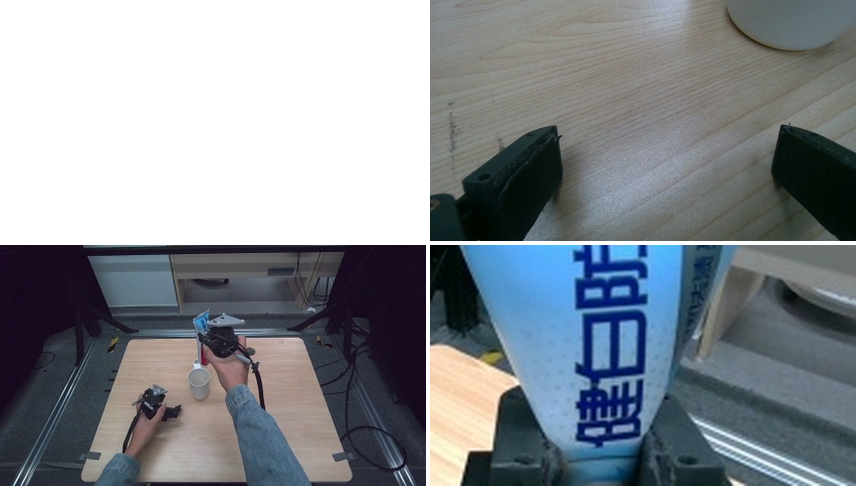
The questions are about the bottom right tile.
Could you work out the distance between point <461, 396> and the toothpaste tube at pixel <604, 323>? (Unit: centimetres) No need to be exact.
roughly 47 cm
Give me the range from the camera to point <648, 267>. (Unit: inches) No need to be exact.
Approximately 3 in.
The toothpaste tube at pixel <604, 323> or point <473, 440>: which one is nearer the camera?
The toothpaste tube at pixel <604, 323> is in front.
